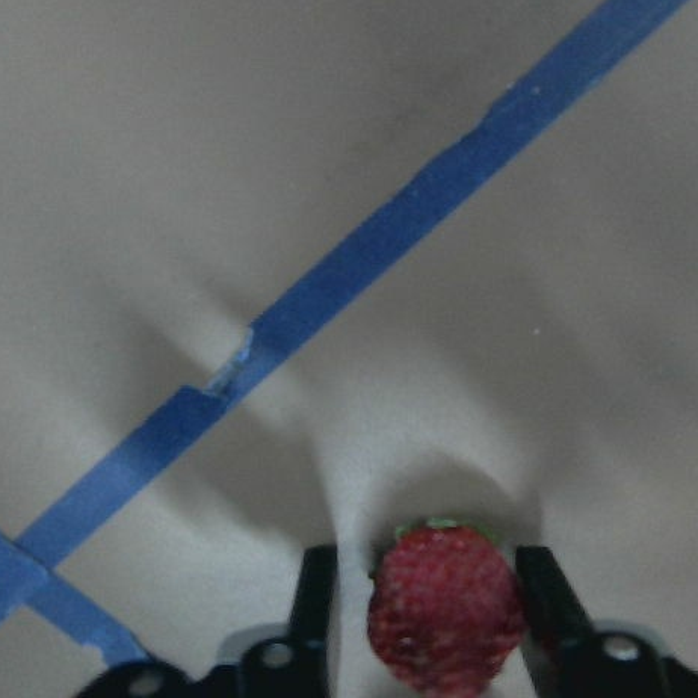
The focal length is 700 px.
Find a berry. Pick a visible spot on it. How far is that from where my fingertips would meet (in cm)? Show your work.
Where the fingertips would meet: at (427, 590), depth ≈ 16.0 cm
Berry: at (447, 623), depth ≈ 13.5 cm
Forward = object depth - fingertip depth = 13.5 - 16.0 = -2.5 cm
Right of the fingertips ≈ 0.2 cm
Down from the fingertips ≈ -0.3 cm
Distance = sqrt(forward^2 + right^2 + down^2) = sqrt((-2.5)^2 + 0.2^2 + (-0.3)^2) = 2.5 cm
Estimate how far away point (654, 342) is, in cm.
14.2
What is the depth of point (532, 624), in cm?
13.8
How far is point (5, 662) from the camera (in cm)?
14.8
